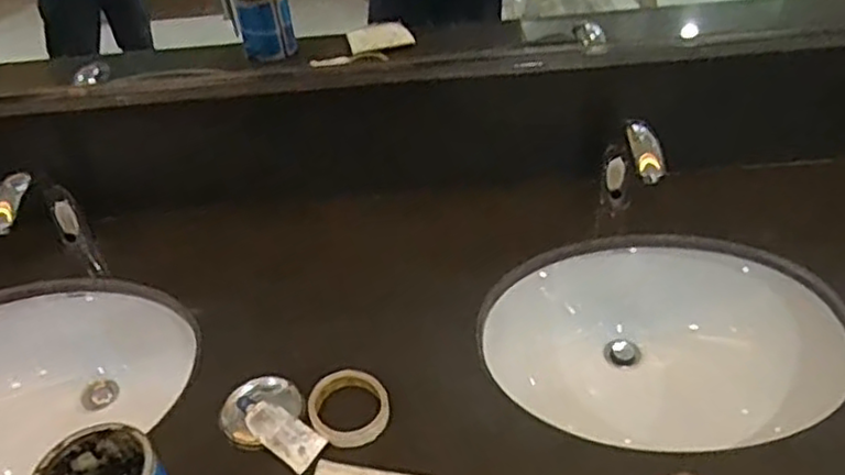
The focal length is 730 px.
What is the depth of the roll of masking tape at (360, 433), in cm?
81.9
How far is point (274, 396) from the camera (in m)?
0.829
